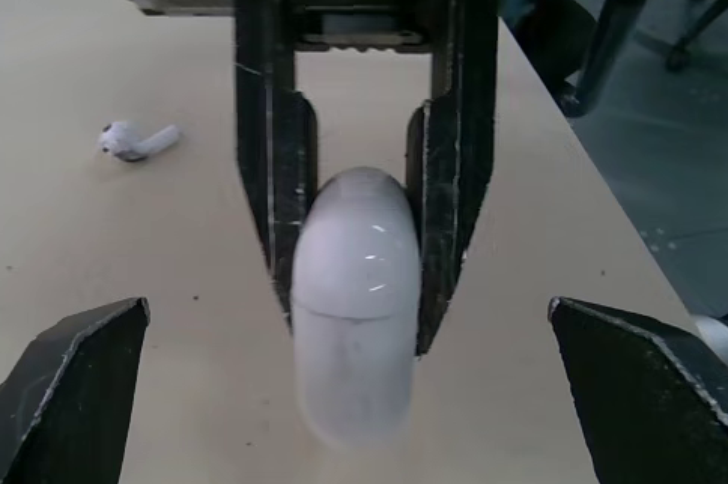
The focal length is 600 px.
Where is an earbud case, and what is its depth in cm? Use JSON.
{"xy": [348, 316], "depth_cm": 9.0}
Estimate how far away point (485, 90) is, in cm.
11.2
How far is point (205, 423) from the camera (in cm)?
15.7
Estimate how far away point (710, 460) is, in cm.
6.5
